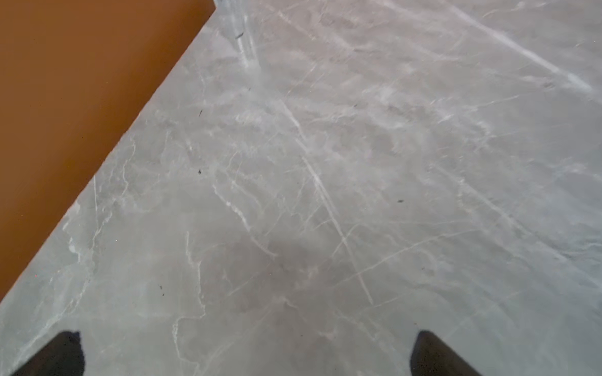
Is pixel (105, 5) nearer the camera than pixel (427, 180) is? True or false?

False

Which one is closer to the lens, pixel (81, 244) or pixel (503, 8), in this image?

Pixel (81, 244), it seems.

Distance, pixel (155, 240) to pixel (81, 244)?

Approximately 0.071 metres.

I wonder if pixel (191, 331) is further away from the camera than pixel (155, 240). True or false?

False

